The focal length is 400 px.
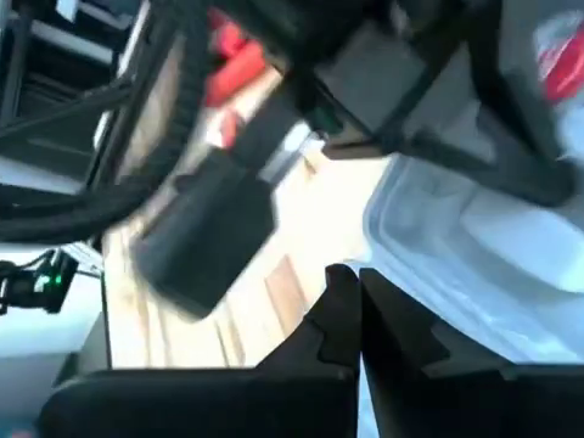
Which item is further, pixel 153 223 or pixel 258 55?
pixel 258 55

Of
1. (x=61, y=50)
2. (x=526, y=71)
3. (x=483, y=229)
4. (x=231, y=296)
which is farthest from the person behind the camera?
(x=61, y=50)

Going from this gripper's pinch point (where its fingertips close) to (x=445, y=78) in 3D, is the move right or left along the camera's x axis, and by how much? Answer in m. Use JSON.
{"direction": "right", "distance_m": 0.020}

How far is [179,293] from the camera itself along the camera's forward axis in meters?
0.087

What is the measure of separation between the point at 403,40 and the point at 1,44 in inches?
120.01

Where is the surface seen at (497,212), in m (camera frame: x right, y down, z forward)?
(0.079, -0.003, 0.146)

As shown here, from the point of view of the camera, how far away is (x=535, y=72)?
0.109m

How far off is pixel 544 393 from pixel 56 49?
339.0 cm

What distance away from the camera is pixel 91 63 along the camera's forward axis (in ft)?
9.606

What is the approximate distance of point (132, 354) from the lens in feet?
1.484

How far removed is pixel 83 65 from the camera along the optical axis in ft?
9.481

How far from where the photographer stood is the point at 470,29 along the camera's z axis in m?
0.099

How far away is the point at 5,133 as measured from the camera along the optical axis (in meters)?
0.523

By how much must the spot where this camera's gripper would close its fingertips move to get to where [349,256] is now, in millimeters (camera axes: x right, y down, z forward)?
(12, 1, 104)

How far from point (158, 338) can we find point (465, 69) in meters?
0.380

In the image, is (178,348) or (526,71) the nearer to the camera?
(526,71)

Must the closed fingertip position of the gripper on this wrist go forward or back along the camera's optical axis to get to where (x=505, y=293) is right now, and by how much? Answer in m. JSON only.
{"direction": "forward", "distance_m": 0.036}

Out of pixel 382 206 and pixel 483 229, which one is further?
pixel 382 206

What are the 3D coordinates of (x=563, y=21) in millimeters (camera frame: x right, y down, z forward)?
(100, -73, 137)

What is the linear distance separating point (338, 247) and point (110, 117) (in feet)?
1.635

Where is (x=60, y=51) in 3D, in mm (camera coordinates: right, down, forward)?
(-1569, -1138, 2797)

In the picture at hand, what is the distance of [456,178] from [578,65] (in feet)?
0.191

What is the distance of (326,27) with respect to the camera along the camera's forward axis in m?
0.092

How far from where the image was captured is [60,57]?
2.794m

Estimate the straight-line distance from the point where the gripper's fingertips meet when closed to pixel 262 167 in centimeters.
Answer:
4.3

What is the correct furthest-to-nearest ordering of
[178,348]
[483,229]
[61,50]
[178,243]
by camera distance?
[61,50], [178,348], [483,229], [178,243]
